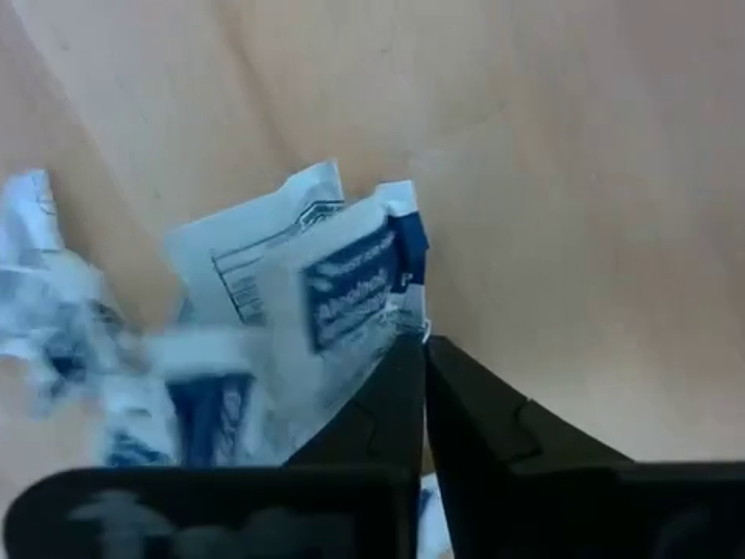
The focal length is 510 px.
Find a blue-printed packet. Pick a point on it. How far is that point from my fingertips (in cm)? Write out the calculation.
Where the fingertips would meet: at (435, 360), depth ≈ 10.9 cm
Blue-printed packet: at (342, 278), depth ≈ 10.3 cm
Ahead = object depth - fingertip depth = 10.3 - 10.9 = -0.6 cm
Right of the fingertips ≈ -2.0 cm
Down from the fingertips ≈ -1.8 cm
Straight-line distance = √(ahead² + right² + down²) = √((-0.6)² + (-2.0)² + (-1.8)²) = 2.8 cm
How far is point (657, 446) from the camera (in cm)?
10.6
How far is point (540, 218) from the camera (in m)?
0.098
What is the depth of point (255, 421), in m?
0.113
